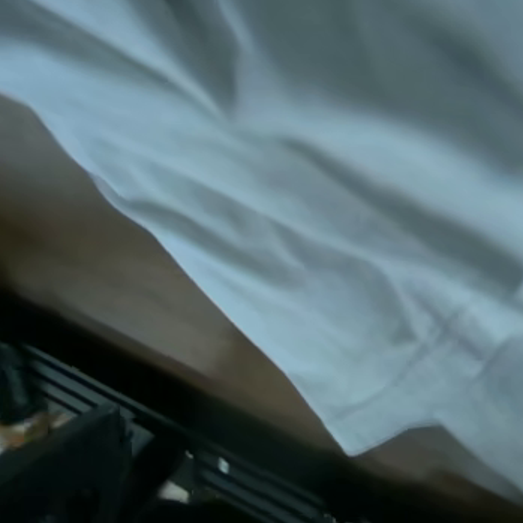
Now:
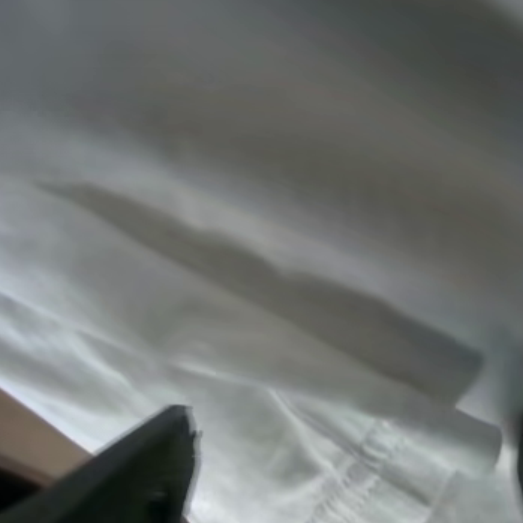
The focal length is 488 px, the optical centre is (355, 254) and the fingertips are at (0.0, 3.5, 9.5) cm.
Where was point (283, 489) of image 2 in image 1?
[392, 348]
